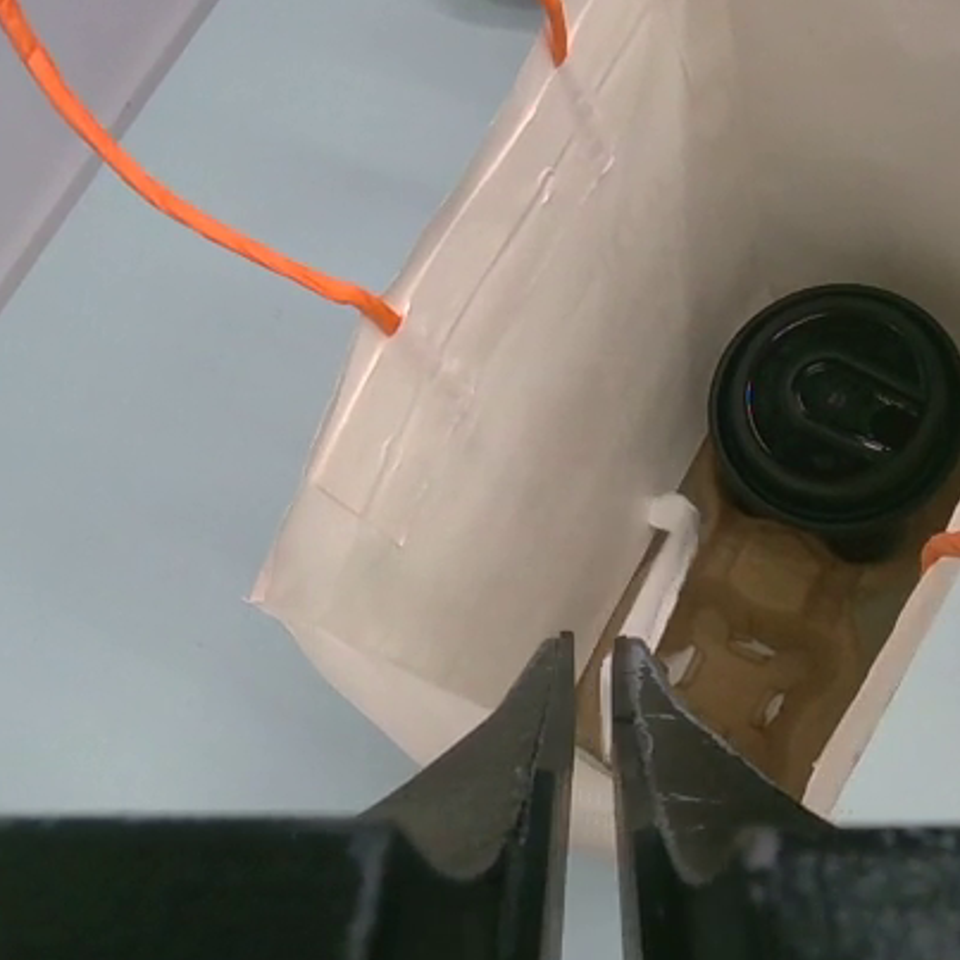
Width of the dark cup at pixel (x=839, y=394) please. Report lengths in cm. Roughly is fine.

around 9 cm

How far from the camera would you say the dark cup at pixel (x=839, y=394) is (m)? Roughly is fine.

around 0.32 m

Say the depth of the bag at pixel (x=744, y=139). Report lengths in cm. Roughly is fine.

around 30 cm

